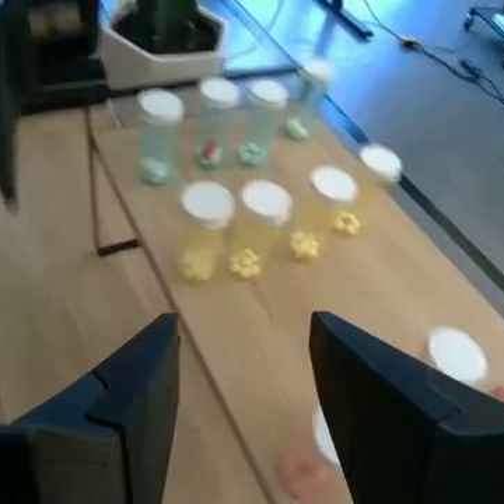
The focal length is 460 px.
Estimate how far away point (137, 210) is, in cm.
30.4
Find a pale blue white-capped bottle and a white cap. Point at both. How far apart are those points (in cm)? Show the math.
Pale blue white-capped bottle: pixel (161, 105), depth ~ 28.0 cm
White cap: pixel (207, 202), depth ~ 23.3 cm
Offset in the image plane ~ 7.1 cm
Depth offset = 28.0 - 23.3 = 4.7 cm
Distance = sqrt(offset in the image plane**2 + depth offset**2) = sqrt(7.1**2 + 4.7**2) = 8.5 cm
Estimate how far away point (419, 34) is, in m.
2.87
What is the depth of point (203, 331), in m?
0.26
